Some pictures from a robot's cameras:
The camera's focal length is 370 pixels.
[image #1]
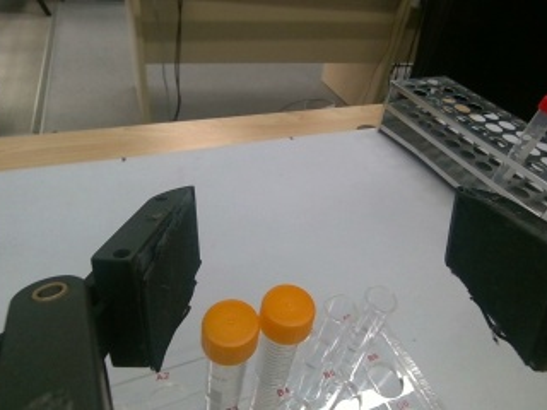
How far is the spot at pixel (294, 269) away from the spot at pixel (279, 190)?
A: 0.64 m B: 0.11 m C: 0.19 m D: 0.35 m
B: 0.11 m

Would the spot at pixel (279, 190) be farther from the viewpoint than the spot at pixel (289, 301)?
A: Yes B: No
A: Yes

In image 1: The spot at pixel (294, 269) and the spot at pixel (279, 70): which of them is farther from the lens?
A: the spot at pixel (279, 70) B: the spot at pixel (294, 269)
A: the spot at pixel (279, 70)

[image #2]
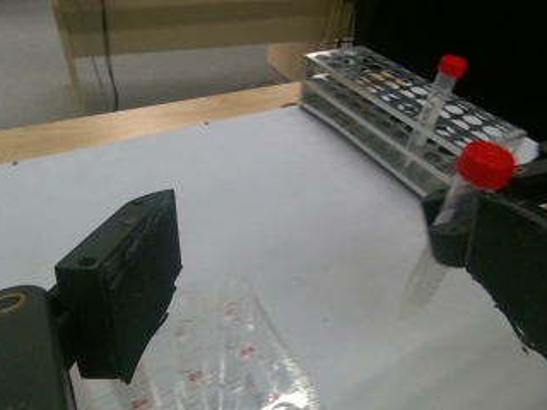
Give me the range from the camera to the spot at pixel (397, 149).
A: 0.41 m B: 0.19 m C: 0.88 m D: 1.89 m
A: 0.41 m

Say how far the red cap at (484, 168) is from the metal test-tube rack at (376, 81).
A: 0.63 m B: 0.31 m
B: 0.31 m

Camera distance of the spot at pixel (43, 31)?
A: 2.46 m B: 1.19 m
A: 2.46 m

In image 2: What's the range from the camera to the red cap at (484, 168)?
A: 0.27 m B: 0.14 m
B: 0.14 m

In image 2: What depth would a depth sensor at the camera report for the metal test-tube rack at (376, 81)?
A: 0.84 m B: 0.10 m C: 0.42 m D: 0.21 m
C: 0.42 m

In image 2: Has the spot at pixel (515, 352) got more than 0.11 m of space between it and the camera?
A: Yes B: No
A: Yes

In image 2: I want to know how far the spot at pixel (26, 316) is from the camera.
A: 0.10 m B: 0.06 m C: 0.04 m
B: 0.06 m

